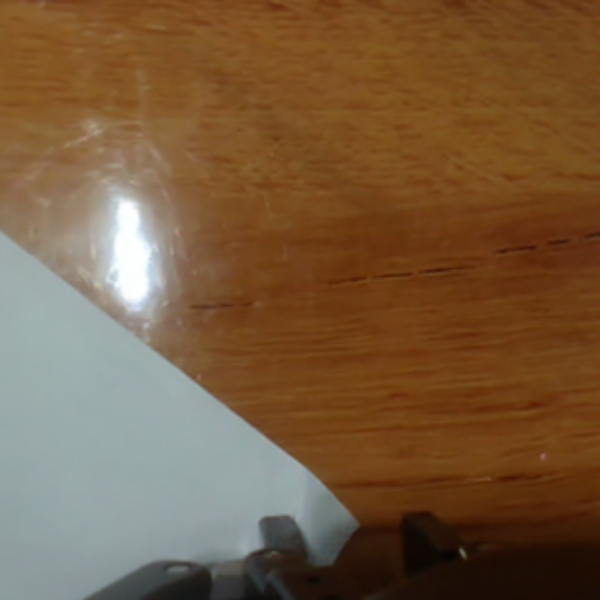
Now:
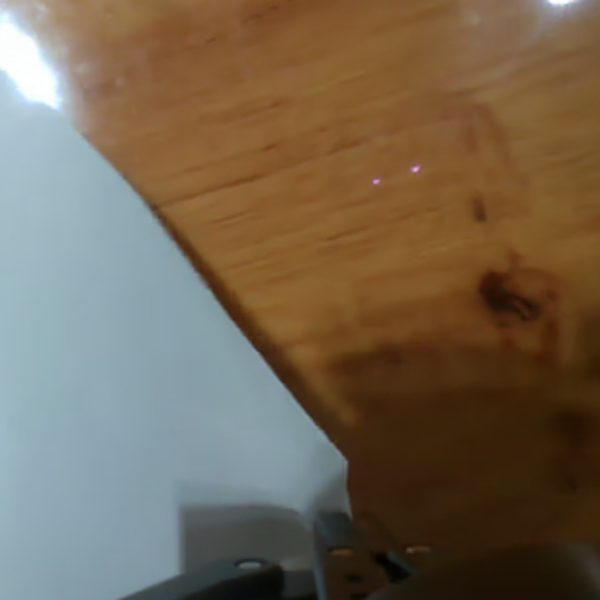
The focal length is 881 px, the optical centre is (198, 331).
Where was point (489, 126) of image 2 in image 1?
out of view
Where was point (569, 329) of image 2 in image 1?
out of view
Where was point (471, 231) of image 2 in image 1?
out of view
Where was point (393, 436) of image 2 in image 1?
out of view
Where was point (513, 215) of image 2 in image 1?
out of view
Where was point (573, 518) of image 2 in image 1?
out of view
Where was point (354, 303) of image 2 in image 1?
out of view
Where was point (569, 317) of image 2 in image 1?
out of view
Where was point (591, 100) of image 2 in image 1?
out of view
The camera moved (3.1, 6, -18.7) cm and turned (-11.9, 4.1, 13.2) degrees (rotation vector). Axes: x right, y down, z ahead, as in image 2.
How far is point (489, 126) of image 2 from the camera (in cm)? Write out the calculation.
In image 1: out of view, so can't triangulate
Estimated depth ≈ 42.3 cm
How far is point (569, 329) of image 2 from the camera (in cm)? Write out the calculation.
In image 1: out of view, so can't triangulate
Estimated depth ≈ 44.0 cm
